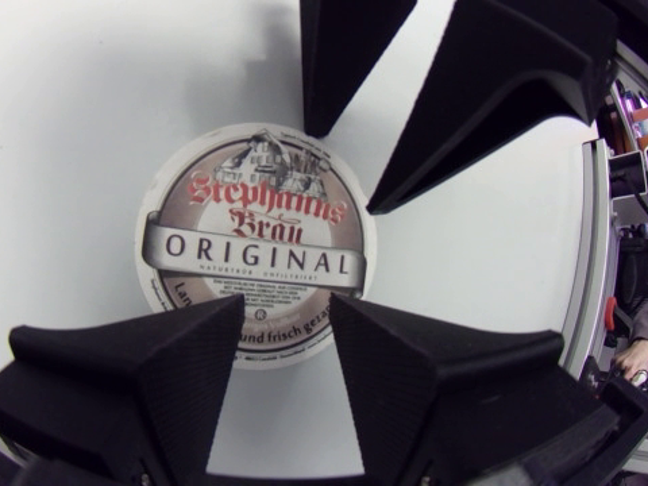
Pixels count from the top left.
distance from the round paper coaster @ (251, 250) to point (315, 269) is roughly 3cm
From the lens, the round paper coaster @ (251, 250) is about 12cm away.
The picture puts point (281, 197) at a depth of 12cm.
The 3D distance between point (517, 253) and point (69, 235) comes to 26cm.
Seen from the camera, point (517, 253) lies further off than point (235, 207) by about 8cm.
